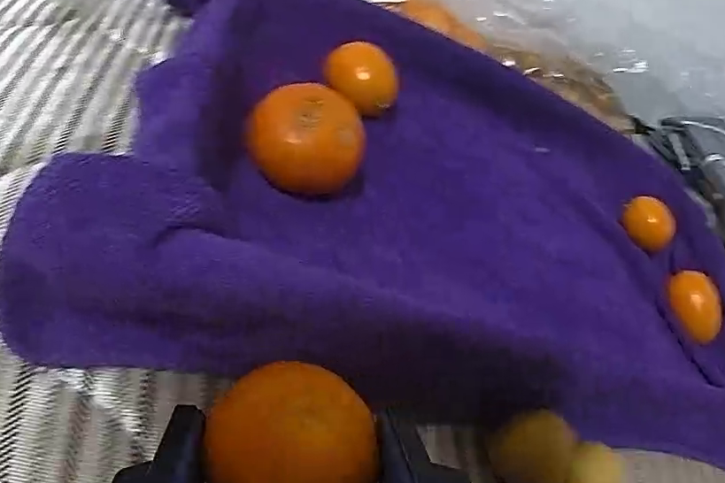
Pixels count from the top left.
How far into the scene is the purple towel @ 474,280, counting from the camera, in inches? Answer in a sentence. In this image, the depth of the purple towel @ 474,280 is roughly 7.8in.
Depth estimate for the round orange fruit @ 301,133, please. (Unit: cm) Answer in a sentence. Seen from the camera, the round orange fruit @ 301,133 lies at a depth of 17.0cm.
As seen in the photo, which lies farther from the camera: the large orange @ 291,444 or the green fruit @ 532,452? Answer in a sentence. Seen from the camera, of the large orange @ 291,444 and the green fruit @ 532,452 the further one is the green fruit.
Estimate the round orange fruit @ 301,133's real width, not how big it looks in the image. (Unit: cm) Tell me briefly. The round orange fruit @ 301,133 has a width of 4.0cm.
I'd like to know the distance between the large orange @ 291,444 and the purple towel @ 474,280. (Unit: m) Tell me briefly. The large orange @ 291,444 and the purple towel @ 474,280 are 0.125m apart.
